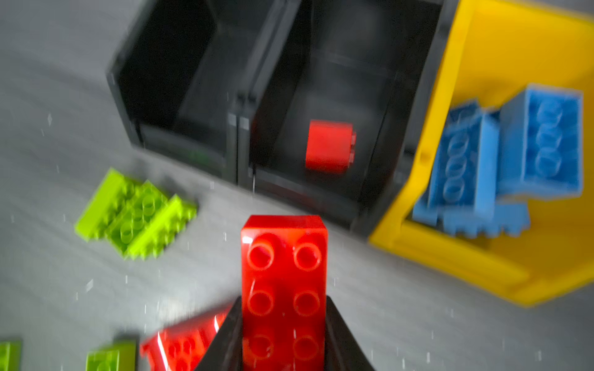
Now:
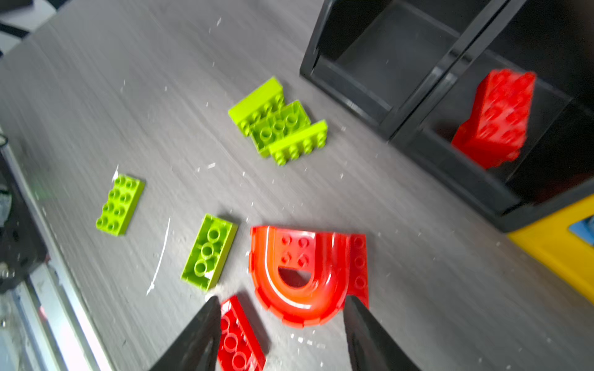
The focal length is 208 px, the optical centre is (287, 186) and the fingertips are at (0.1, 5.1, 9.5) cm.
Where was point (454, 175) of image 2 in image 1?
[305, 203]
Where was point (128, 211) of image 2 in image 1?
out of view
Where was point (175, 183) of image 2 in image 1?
[55, 323]
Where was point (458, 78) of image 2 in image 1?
[251, 120]
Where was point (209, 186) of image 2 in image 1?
[94, 310]
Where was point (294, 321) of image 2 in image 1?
out of view
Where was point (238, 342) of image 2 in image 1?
out of view
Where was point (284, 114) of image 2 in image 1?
[140, 200]
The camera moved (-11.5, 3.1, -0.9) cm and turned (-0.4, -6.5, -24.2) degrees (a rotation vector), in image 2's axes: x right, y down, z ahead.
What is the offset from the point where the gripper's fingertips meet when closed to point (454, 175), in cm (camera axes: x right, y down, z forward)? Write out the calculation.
Match in image 1: (305, 203)
Lens distortion: small
Corrected for the turn = (305, 203) rotated by (0.4, 6.5, 24.2) degrees = (320, 213)
Disparity in x = 320 - 454 = -134 px
Pixels from centre = 320 - 287 = 33 px
Depth = (focal length × move right - pixels from centre × move ahead) / disparity = (208 × (-11.5) - 33 × (-0.9)) / (-134) = (-2392 - (-29.7)) / (-134) = -2362.3 / (-134) = 17.6 cm
Right of the camera = (x - centre x) × depth / focal length = (454 - 287) × 17.6 / 208 = 14.1 cm
Down from the camera = (y - centre y) × depth / focal length = (175 - 186) × 17.6 / 208 = -0.9 cm
Offset = (right, down, depth) - fingertips = (14.1, -0.9, 17.6) - (0.1, 5.1, 9.5) = (14.0, -6.0, 8.1) cm
Would the fingertips close on that exact spot? no
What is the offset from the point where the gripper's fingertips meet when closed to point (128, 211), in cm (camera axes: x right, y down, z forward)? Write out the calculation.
Match in image 1: out of view, so can't triangulate
Depth ≈ 25.1 cm
Right of the camera ≈ -19.2 cm
Down from the camera ≈ 2.8 cm
Offset = (right, down, depth) - fingertips = (-19.2, 2.8, 25.1) - (0.1, 5.1, 9.5) = (-19.3, -2.3, 15.6) cm
Would the fingertips close on that exact spot? no
